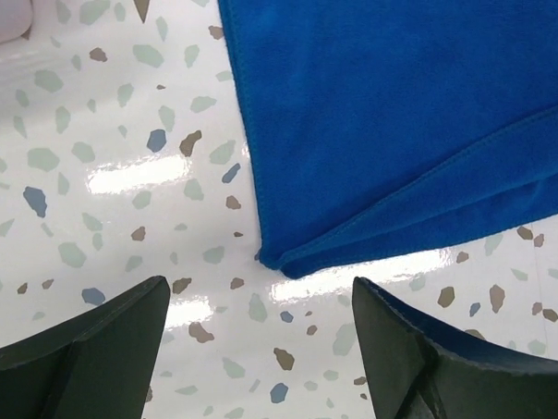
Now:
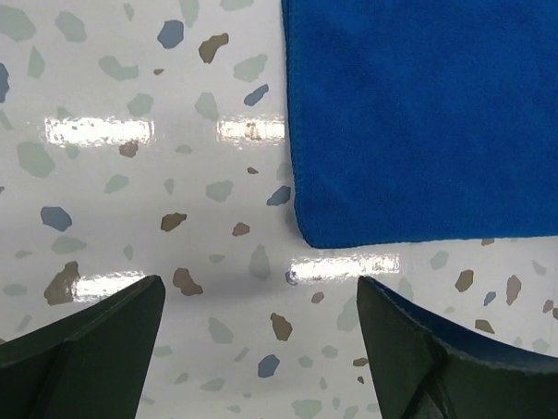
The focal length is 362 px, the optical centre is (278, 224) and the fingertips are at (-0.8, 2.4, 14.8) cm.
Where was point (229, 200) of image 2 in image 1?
[223, 261]
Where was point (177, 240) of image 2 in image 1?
[187, 299]
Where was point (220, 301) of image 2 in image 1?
[229, 343]
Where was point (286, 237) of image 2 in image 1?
[276, 283]
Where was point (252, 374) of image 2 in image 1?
[266, 401]
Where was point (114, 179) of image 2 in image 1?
[131, 260]
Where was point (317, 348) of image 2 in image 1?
[319, 373]
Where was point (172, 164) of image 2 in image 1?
[173, 240]
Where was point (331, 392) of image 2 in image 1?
[338, 410]
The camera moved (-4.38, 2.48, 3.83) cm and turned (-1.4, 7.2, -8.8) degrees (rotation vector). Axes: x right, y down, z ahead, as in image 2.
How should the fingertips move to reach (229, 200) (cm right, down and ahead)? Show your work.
In image 1: (223, 261)
Lens distortion: small
Without the rotation = (223, 261) rotated by (1.4, -7.2, 8.8) degrees = (171, 240)
Parallax in x = 171 - 229 = -58 px
Pixels from centre = 171 - 278 = -107 px
Depth = (focal length * move right - pixels from centre * move ahead) / parallax = (362 * (-4.38) - (-107) * 3.83) / (-58) = (-1585.56 - (-409.81)) / (-58) = -1175.75 / (-58) = 20.3 cm
Right of the camera = (x - centre x) * depth / focal length = (229 - 278) * 20.3 / 362 = -2.7 cm
Down from the camera = (y - centre y) * depth / focal length = (200 - 224) * 20.3 / 362 = -1.3 cm
Offset = (right, down, depth) - fingertips = (-2.7, -1.3, 20.3) - (-0.8, 2.4, 14.8) = (-1.9, -3.7, 5.5) cm
Between the fingers? no
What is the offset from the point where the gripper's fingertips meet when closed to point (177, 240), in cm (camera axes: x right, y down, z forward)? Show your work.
In image 1: (187, 299)
Lens distortion: small
Without the rotation = (187, 299) rotated by (1.4, -7.2, 8.8) degrees = (127, 274)
Parallax in x = 127 - 177 = -50 px
Pixels from centre = 127 - 278 = -151 px
Depth = (focal length * move right - pixels from centre * move ahead) / parallax = (362 * (-4.38) - (-151) * 3.83) / (-50) = (-1585.56 - (-578.33)) / (-50) = -1007.23 / (-50) = 20.1 cm
Right of the camera = (x - centre x) * depth / focal length = (177 - 278) * 20.1 / 362 = -5.6 cm
Down from the camera = (y - centre y) * depth / focal length = (240 - 224) * 20.1 / 362 = 0.9 cm
Offset = (right, down, depth) - fingertips = (-5.6, 0.9, 20.1) - (-0.8, 2.4, 14.8) = (-4.8, -1.5, 5.3) cm
Between the fingers? no
